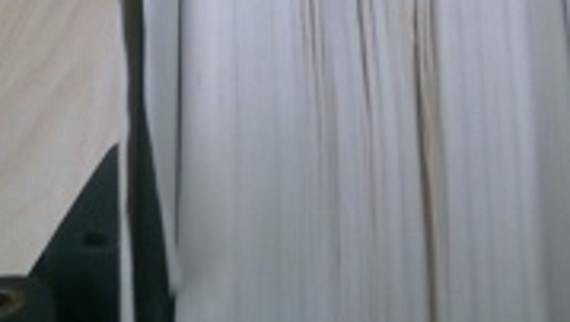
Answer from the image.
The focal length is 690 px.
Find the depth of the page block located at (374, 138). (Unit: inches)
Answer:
Its depth is about 2.7 in.
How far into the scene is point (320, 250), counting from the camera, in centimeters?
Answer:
I'd estimate 6.8 cm.
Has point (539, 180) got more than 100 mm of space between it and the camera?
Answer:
No.
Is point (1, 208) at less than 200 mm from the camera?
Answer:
No.
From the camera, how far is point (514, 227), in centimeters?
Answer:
Roughly 6.7 cm.
